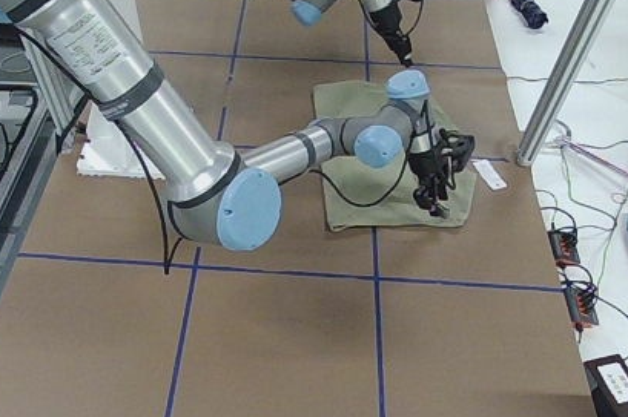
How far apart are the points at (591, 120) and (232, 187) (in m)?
1.438
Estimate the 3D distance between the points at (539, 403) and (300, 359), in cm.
45.8
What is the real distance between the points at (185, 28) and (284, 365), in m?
1.226
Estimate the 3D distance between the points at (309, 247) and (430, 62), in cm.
81.9
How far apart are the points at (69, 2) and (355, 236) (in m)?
0.833
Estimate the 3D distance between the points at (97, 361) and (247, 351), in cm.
29.7
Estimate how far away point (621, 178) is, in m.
1.551
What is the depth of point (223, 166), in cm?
75.8
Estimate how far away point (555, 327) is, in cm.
116.3
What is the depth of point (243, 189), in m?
0.764
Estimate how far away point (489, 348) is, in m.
1.136
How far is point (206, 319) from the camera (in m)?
1.172
